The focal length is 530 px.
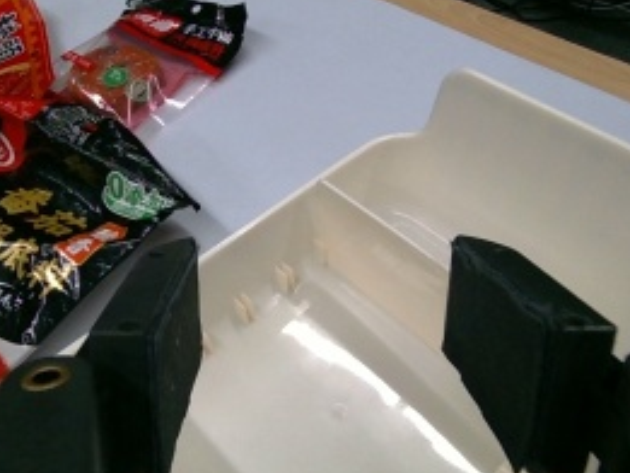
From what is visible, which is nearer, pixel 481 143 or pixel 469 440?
pixel 469 440

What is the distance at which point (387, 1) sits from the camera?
438 mm

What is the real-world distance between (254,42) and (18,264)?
0.250 m

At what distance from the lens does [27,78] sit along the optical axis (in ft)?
1.131

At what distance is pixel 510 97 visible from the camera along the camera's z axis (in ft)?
0.707

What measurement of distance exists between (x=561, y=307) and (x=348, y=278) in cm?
18.1

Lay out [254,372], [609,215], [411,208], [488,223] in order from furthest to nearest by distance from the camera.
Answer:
[411,208]
[488,223]
[254,372]
[609,215]

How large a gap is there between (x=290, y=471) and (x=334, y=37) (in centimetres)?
31.6

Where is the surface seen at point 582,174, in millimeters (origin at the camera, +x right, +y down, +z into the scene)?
(103, -24, 209)

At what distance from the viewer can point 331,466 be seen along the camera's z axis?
20.6 cm

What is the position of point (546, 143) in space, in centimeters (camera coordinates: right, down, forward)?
(9.1, -3.7, 21.4)

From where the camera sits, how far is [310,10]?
43.0 cm

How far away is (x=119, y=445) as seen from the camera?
69mm

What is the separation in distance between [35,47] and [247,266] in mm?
276

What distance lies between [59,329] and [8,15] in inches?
11.59

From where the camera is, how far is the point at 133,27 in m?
0.386

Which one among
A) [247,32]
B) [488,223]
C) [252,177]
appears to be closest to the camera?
[488,223]

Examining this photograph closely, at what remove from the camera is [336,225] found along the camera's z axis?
23.4 centimetres

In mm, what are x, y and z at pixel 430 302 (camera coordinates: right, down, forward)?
(46, 27, 216)

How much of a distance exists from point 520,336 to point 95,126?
0.269 metres

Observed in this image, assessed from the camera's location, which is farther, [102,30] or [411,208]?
[102,30]

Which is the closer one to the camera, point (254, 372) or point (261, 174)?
point (254, 372)

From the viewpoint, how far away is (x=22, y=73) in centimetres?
35.2
